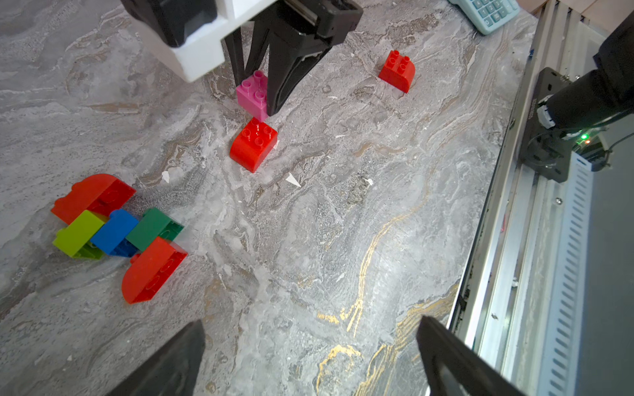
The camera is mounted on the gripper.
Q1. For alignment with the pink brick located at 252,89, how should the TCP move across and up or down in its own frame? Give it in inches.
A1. Go 2.1in left and 3.2in up.

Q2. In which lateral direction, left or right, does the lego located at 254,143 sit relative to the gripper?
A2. From what I can see, left.

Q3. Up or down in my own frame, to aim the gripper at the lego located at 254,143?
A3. Move up.

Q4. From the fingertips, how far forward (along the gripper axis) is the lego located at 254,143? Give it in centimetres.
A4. 17.1cm along the approach axis.

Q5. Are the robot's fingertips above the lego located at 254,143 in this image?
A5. No.

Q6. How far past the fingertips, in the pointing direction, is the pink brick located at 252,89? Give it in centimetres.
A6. The pink brick located at 252,89: 16.3cm.

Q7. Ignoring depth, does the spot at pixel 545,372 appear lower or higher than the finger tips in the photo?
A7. In the photo, the spot at pixel 545,372 appears lower than the finger tips.

